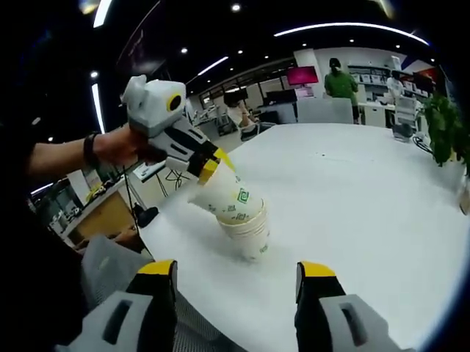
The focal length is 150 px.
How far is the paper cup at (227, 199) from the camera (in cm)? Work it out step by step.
True size: about 5.6 cm
Opposite edges: (214, 214), (243, 183)
Size in the image = sqrt((243 - 214)^2 + (214 - 183)^2) = 42 px
Distance from the camera = focal length * true size / size in the image = 150 * 5.6 / 42 = 20.0 cm
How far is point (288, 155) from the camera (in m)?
0.597
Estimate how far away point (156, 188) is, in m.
2.687
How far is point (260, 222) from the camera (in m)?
0.215
